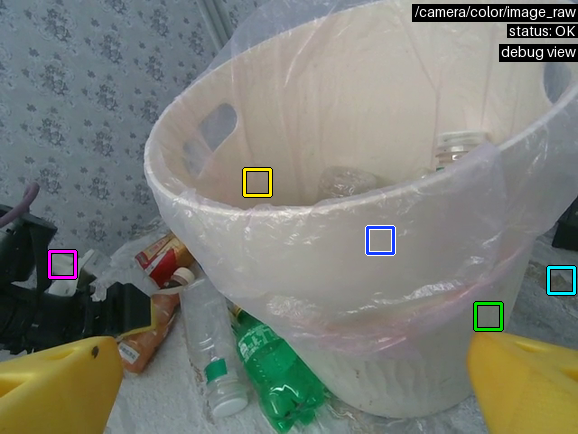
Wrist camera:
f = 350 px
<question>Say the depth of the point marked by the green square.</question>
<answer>22.0 centimetres</answer>
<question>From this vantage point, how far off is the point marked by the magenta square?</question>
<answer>42.1 centimetres</answer>
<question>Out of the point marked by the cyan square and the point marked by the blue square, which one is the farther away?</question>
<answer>the point marked by the cyan square</answer>
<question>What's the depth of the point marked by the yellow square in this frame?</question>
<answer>36.2 centimetres</answer>
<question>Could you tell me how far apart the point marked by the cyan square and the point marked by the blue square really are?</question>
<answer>36.7 centimetres</answer>
